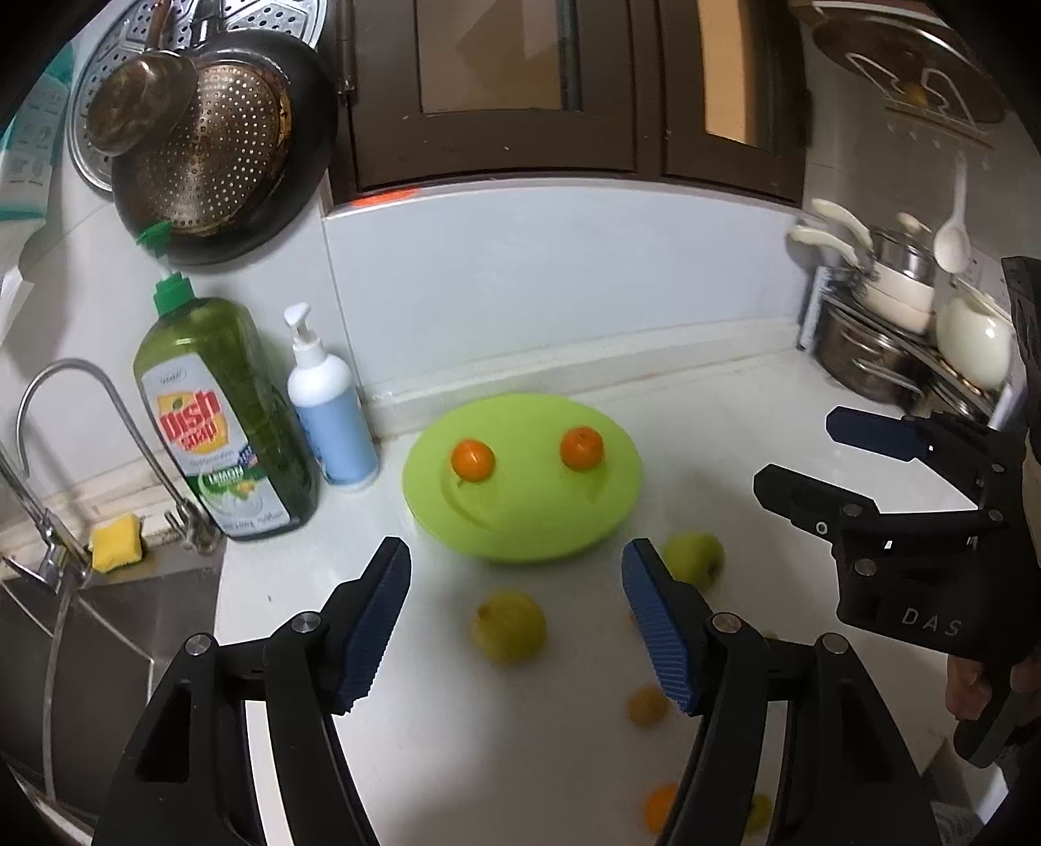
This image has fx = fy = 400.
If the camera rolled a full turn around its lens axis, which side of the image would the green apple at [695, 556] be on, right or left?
Right.
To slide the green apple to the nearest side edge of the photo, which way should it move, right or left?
Right.
